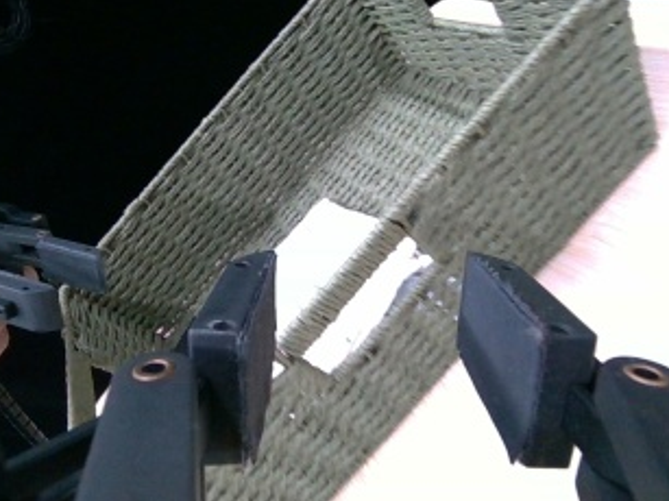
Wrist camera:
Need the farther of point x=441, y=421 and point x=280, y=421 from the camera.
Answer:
point x=441, y=421
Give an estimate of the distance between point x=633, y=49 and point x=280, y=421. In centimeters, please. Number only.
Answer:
25.9
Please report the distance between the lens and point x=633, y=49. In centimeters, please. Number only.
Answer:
24.1
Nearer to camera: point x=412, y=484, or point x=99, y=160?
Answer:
point x=412, y=484
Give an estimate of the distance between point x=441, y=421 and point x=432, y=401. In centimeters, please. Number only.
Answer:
1.3
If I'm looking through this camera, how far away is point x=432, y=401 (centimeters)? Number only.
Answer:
29.0
